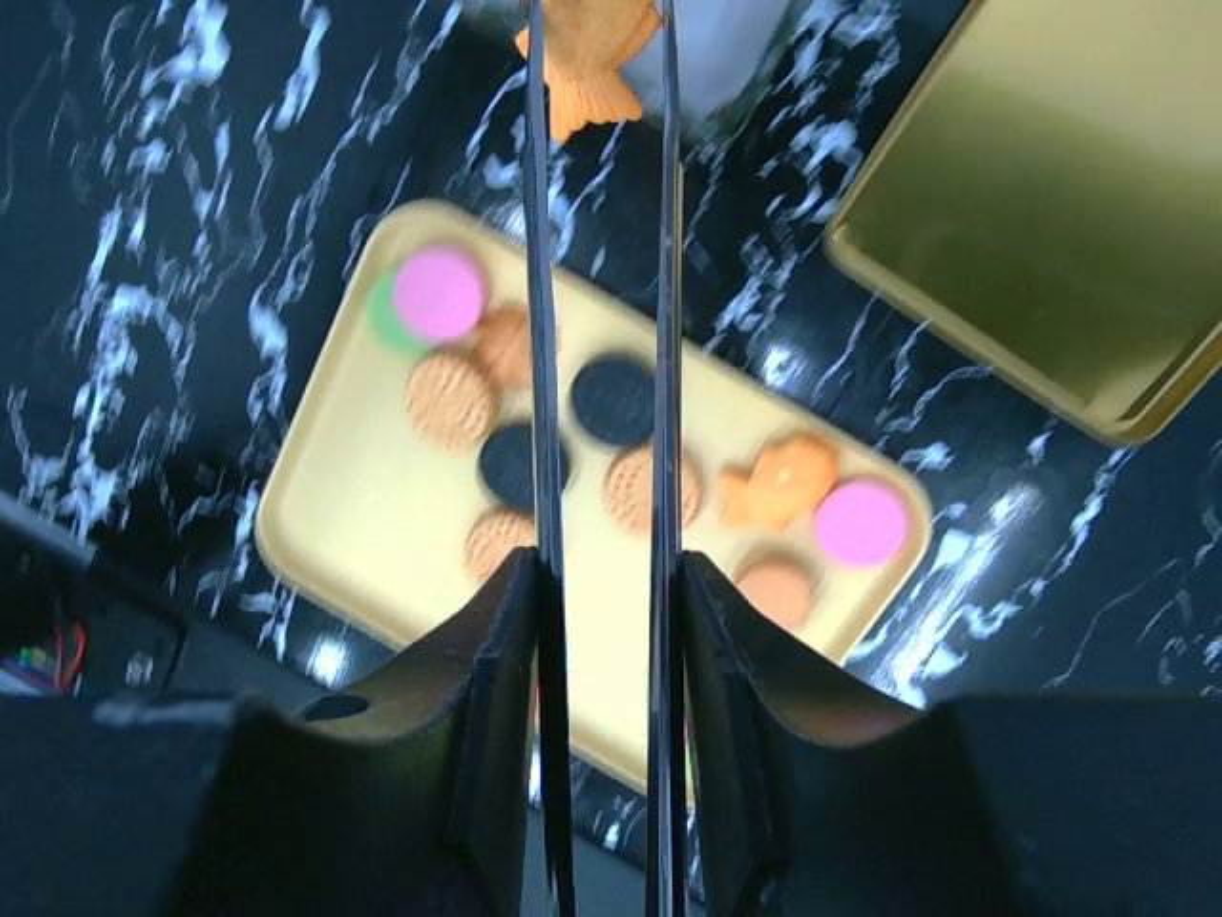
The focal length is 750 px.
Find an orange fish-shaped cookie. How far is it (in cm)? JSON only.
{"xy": [791, 478], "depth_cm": 35.2}
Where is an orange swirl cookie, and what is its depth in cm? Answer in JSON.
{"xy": [451, 396], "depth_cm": 36.9}
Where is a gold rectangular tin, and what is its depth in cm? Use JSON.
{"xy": [1033, 209], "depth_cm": 32.4}
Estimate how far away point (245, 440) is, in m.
0.412
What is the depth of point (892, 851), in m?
0.040
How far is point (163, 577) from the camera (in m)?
0.443
